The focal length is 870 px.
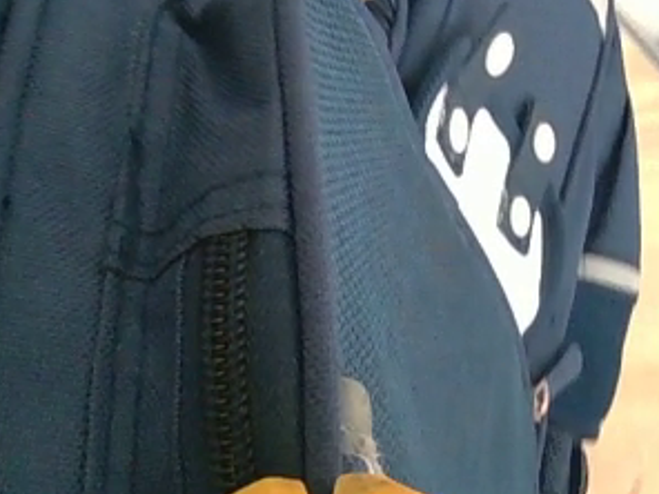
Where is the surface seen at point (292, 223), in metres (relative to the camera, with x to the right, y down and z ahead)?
(-0.005, -0.003, 0.107)

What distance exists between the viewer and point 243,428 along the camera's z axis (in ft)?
0.35

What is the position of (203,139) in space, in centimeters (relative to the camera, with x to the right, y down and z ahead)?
(-1.8, -1.6, 12.4)

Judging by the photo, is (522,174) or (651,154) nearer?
(522,174)

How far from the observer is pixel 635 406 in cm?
57.7

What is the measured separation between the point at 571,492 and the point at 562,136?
148 mm

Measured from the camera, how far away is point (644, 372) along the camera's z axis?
59.9 centimetres

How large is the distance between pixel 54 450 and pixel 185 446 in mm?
18

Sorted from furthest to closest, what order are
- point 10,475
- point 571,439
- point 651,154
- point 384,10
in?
point 651,154 → point 571,439 → point 384,10 → point 10,475

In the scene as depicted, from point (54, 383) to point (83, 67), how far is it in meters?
0.05

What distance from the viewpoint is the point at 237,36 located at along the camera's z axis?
0.410 feet

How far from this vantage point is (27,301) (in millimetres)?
117

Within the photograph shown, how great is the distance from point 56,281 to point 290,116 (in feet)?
0.13

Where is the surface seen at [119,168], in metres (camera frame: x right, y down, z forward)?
(-0.032, -0.012, 0.130)

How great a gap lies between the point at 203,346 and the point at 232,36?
46mm

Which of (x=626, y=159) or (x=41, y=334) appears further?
(x=626, y=159)

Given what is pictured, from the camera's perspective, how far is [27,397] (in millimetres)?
114

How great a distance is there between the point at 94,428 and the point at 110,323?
14 mm

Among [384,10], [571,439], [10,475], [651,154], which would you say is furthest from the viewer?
[651,154]

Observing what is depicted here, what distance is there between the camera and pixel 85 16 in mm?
134

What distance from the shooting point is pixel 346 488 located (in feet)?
0.29

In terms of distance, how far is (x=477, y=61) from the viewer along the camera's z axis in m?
0.29

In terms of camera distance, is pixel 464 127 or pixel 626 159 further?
pixel 626 159
